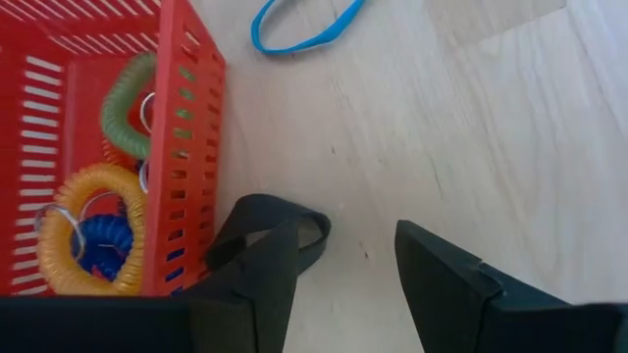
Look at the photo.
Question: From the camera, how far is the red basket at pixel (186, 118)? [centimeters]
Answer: Estimated at 11 centimeters.

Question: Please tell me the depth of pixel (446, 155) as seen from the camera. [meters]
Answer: 0.13 meters or so.

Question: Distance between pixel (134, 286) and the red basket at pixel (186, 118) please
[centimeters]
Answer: Best guess: 6 centimeters.

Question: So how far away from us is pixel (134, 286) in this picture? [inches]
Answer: About 4 inches.

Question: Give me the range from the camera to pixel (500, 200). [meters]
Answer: The depth is 0.12 meters.

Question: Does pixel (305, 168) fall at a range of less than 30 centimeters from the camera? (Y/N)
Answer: Y

